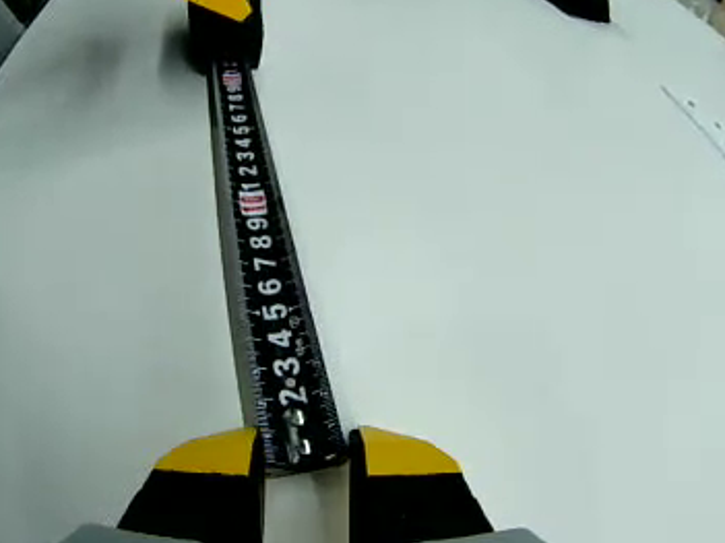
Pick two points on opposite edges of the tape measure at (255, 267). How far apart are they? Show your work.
True span ≈ 2.5 cm
Opposite edges: (227, 275), (297, 257)
Span in the image = √((297 − 227)² + (275 − 257)²) = 72 px
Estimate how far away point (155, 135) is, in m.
0.216
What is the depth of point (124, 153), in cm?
20.6
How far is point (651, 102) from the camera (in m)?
0.279
